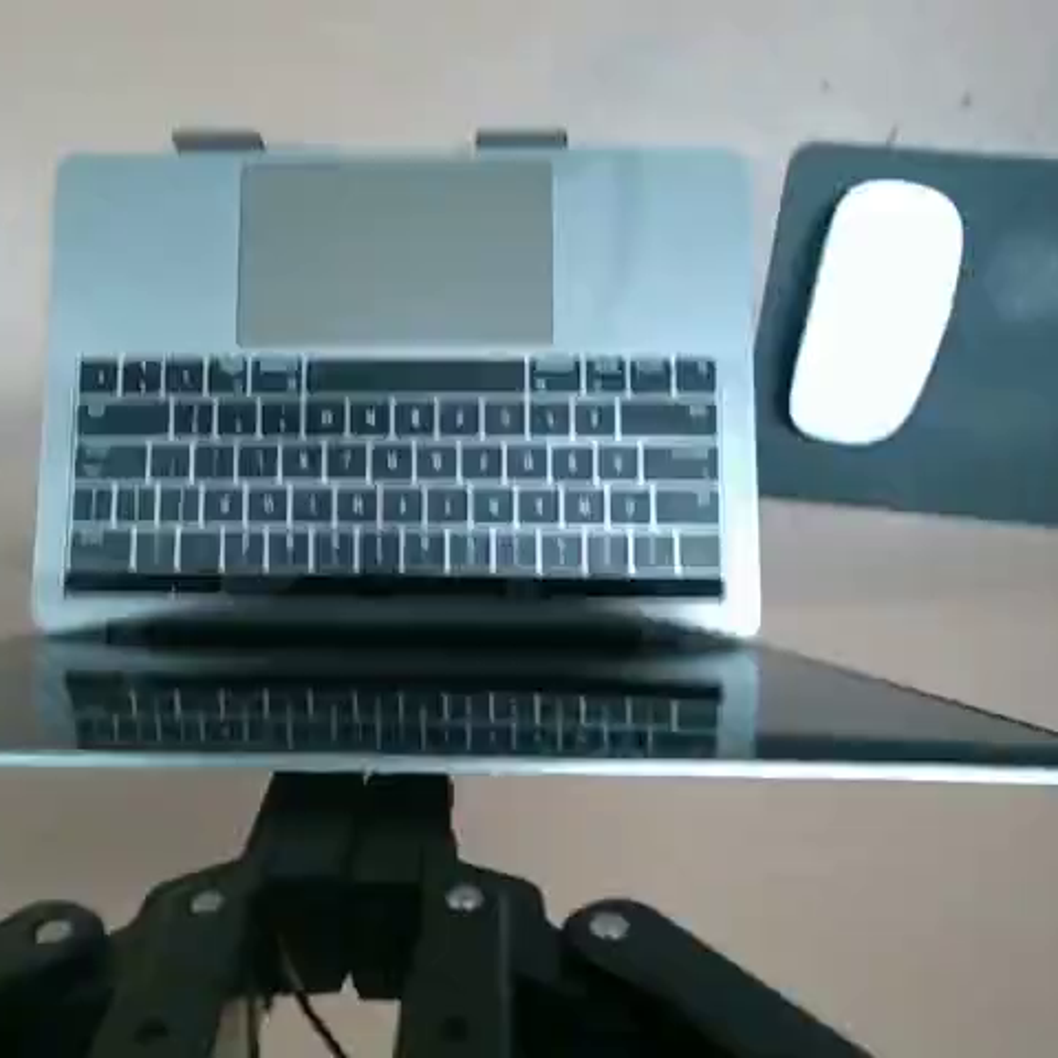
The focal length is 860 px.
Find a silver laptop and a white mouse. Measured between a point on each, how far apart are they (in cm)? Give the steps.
Silver laptop: pixel (362, 386), depth ≈ 36.2 cm
White mouse: pixel (891, 254), depth ≈ 36.5 cm
Difference in the image plane ≈ 23.5 cm
Depth difference = 36.5 − 36.2 = 0.3 cm
Distance = √(difference in the image plane² + depth difference²) = √(23.5² + 0.3²) = 23.5 cm
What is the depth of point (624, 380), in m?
0.355
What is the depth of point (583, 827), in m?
0.476
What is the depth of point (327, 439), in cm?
36.1
